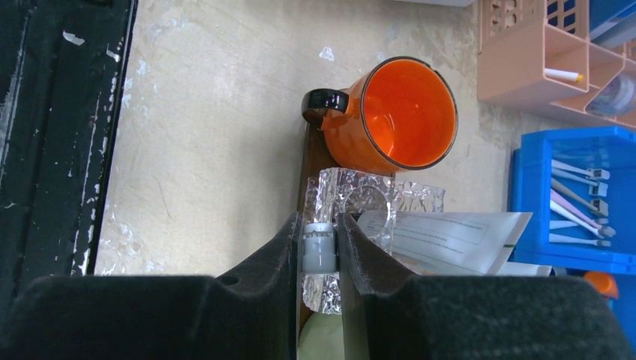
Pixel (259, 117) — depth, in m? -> 0.32
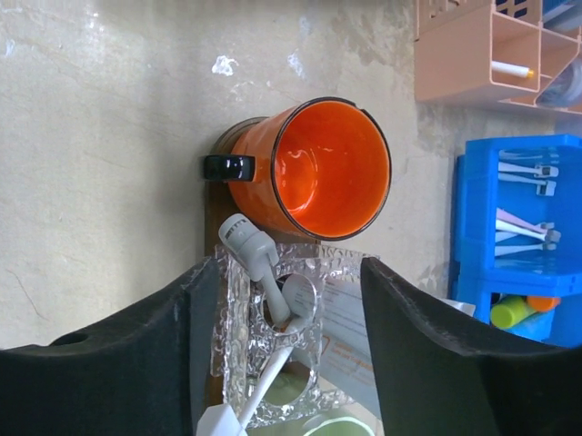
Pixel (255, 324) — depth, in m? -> 0.23
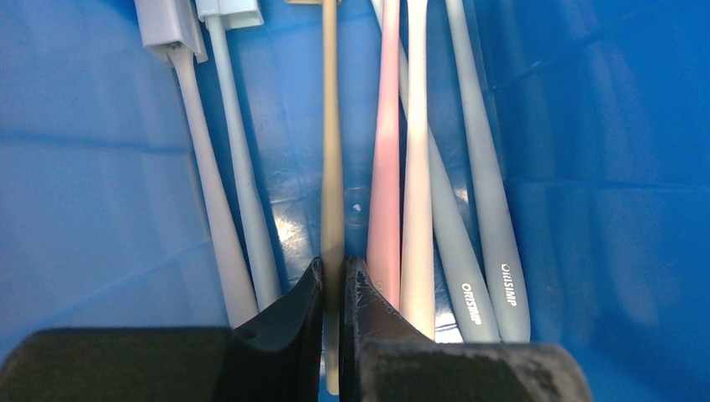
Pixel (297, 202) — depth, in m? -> 0.15
